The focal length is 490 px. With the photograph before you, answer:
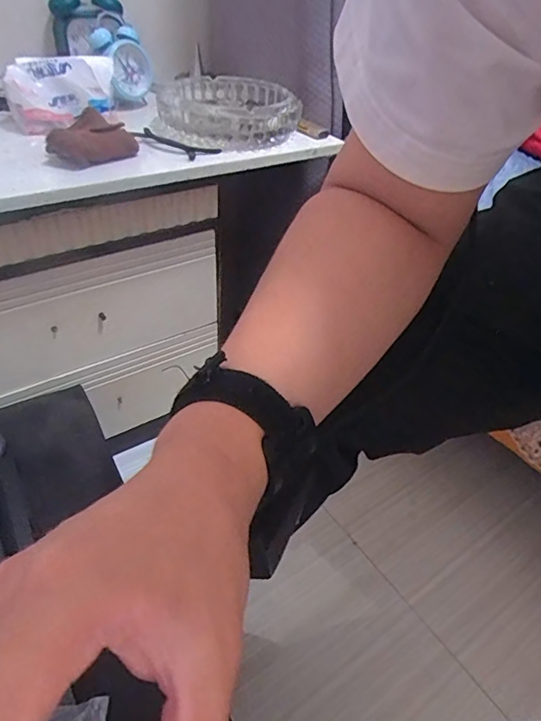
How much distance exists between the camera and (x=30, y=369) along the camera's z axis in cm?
65.0

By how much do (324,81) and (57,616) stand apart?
737 millimetres

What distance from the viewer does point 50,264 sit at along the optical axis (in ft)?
1.911

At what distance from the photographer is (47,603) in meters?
0.130

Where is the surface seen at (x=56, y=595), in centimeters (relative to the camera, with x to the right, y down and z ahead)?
(-5.7, 6.3, 13.2)

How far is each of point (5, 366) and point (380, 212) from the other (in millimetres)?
527

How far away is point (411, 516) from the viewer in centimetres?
81.7

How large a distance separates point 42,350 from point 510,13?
0.606m

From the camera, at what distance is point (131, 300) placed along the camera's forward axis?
0.679 meters

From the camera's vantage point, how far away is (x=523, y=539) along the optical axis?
798 millimetres

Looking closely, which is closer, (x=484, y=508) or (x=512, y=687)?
(x=512, y=687)

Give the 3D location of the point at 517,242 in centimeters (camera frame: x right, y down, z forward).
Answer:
(19.5, -9.3, 38.9)

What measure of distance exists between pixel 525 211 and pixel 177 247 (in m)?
0.439

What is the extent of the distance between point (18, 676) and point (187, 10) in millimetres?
955

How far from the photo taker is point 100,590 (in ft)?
0.454

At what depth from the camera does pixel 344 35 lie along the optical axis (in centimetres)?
29.2

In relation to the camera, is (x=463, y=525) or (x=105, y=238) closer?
(x=105, y=238)

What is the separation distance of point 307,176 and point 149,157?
0.259 m

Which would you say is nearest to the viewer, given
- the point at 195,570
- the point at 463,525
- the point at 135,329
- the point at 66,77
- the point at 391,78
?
the point at 195,570

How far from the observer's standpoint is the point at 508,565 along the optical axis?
0.763 metres

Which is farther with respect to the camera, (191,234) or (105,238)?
(191,234)

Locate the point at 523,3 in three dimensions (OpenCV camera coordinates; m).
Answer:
(0.104, -0.148, 0.204)

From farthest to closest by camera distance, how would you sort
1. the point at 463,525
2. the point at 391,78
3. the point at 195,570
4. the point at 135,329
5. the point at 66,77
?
the point at 463,525, the point at 135,329, the point at 66,77, the point at 391,78, the point at 195,570
